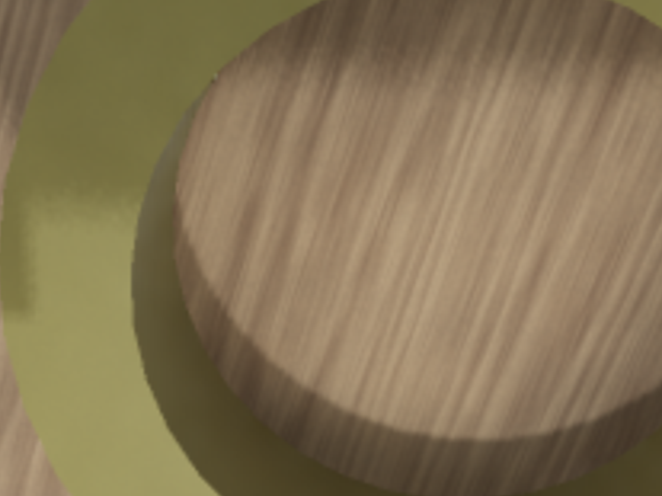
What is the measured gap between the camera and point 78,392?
158 mm

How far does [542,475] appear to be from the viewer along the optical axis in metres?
0.18

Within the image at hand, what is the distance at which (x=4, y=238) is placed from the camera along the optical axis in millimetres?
153

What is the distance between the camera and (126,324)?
0.15 meters

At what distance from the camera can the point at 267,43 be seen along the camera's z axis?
0.550 ft
